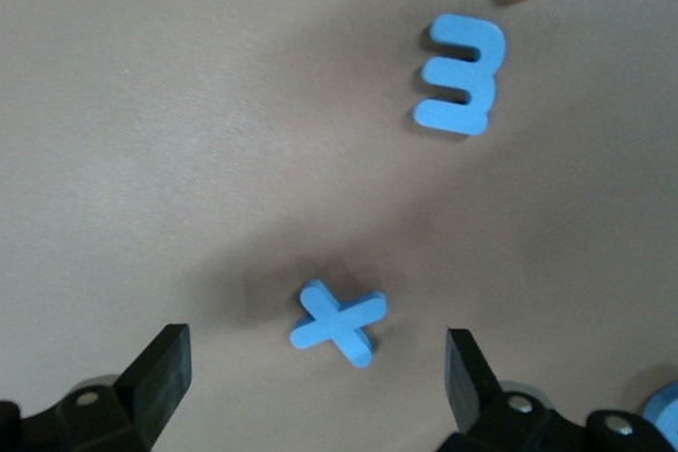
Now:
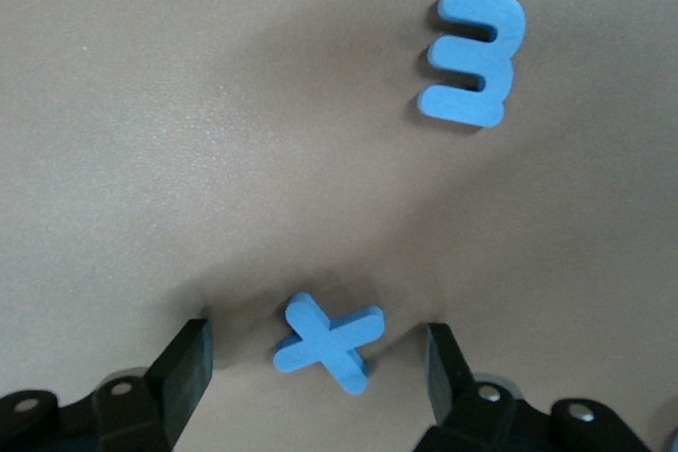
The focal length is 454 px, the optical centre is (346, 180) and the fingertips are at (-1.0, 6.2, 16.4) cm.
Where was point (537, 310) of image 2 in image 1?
[521, 293]
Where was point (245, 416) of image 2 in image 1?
[265, 387]
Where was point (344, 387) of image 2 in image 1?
[352, 361]
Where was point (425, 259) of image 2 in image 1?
[422, 250]
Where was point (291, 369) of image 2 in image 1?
[305, 346]
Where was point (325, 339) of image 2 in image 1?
[335, 319]
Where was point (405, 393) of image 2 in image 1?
[406, 366]
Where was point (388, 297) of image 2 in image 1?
[389, 283]
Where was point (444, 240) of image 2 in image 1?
[437, 233]
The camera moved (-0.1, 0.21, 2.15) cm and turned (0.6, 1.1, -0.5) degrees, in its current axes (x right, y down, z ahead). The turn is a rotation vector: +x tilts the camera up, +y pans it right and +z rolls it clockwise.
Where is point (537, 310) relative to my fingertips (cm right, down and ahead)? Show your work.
Match in image 1: (521, 293)
Lens distortion: small
Corrected for the turn = (521, 293) rotated by (-0.6, -1.1, 0.5) degrees = (511, 299)
Disparity in x = 511 - 537 = -26 px
Pixels from centre = 511 - 346 = 165 px
Depth = (focal length × move right - pixels from centre × move ahead) / disparity = (454 × (-0.1) - 165 × 2.15) / (-26) = (-45.4 - 354.75) / (-26) = -400.15 / (-26) = 15.4 cm
Right of the camera = (x - centre x) × depth / focal length = (537 - 346) × 15.4 / 454 = 6.5 cm
Down from the camera = (y - centre y) × depth / focal length = (310 - 180) × 15.4 / 454 = 4.4 cm
From the fingertips = (right, down, depth) - fingertips = (6.5, 4.4, 15.4) - (-1.0, 6.2, 16.4) = (7.5, -1.8, -1.0) cm
Is that point where the fingertips would close? no
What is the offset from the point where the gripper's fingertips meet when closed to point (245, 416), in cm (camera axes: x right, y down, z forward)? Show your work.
Match in image 1: (265, 387)
Lens distortion: small
Corrected for the turn = (265, 387) rotated by (-0.6, -1.1, 0.5) degrees = (254, 393)
Disparity in y = 393 - 416 = -23 px
Pixels from centre = 393 - 180 = 213 px
Depth = (focal length × move down - pixels from centre × move ahead) / disparity = (454 × 0.21 - 213 × 2.15) / (-23) = (95.34 - 457.95) / (-23) = -362.61 / (-23) = 15.8 cm
Right of the camera = (x - centre x) × depth / focal length = (245 - 346) × 15.8 / 454 = -3.5 cm
Down from the camera = (y - centre y) × depth / focal length = (416 - 180) × 15.8 / 454 = 8.2 cm
From the fingertips = (right, down, depth) - fingertips = (-3.5, 8.2, 15.8) - (-1.0, 6.2, 16.4) = (-2.5, 2.0, -0.6) cm
Is that point where the fingertips would close? no
